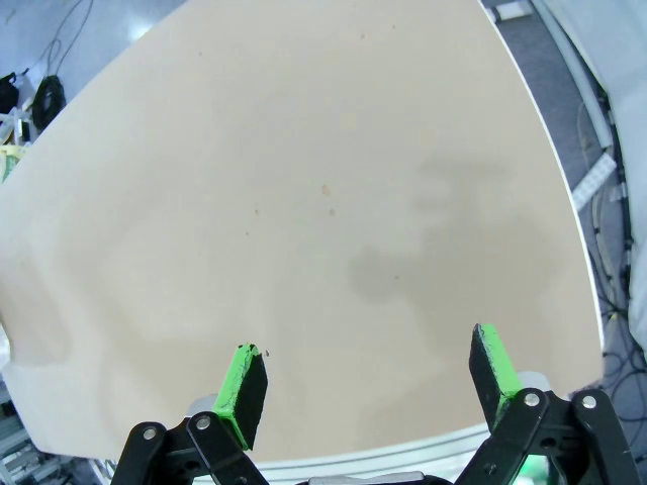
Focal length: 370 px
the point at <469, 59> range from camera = 0.33 meters
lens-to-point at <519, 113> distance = 0.33 meters
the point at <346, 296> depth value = 0.39 meters
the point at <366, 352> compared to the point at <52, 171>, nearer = the point at <366, 352>
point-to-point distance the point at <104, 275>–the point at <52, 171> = 0.20 meters
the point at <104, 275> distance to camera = 0.45 meters
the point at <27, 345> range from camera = 0.51 meters
